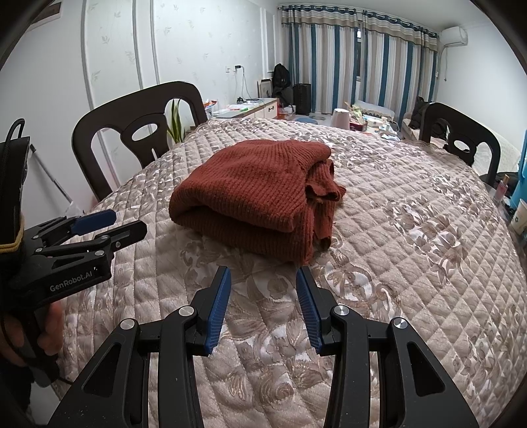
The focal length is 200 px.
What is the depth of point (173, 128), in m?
1.498
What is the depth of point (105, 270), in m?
0.098
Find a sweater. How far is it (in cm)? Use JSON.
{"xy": [250, 198], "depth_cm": 17.5}
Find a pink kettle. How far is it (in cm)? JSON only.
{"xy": [341, 119], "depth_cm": 115.6}
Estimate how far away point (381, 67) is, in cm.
249.7
